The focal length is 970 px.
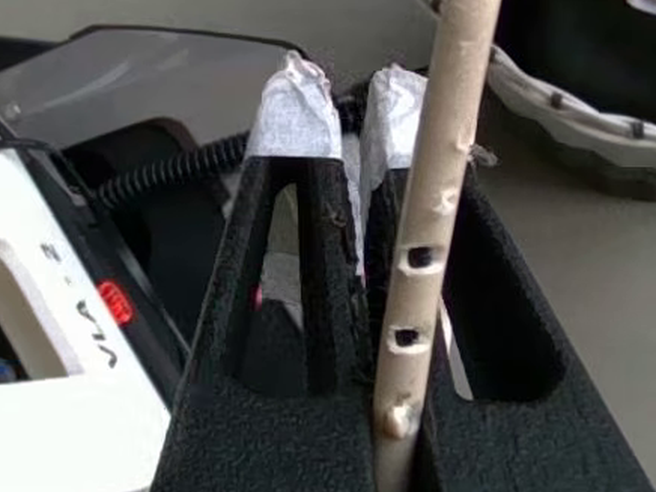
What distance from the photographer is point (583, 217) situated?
85.3 cm

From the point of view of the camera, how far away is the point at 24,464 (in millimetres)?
280

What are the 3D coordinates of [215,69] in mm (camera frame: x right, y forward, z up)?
(-75, 643, 118)

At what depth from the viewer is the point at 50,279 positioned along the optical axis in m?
0.40

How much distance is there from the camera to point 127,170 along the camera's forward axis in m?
0.64

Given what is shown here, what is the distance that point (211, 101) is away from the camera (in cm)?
64.1

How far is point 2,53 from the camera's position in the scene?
69.2 cm

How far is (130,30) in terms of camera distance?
2.187 feet

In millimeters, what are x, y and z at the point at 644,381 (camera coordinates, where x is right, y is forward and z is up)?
(256, 835, -107)

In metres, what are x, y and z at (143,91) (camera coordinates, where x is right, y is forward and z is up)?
(-0.125, 0.651, 0.105)

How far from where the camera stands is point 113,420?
1.186ft

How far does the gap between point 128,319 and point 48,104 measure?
0.28 meters

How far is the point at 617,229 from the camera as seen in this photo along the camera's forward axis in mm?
849
